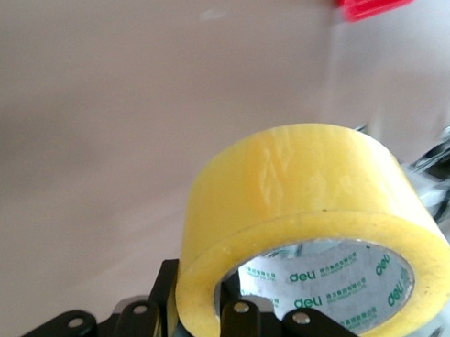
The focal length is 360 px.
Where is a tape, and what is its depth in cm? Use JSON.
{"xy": [306, 208], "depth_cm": 11.3}
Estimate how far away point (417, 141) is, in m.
1.27
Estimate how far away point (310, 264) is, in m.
0.20
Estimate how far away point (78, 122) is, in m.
0.50
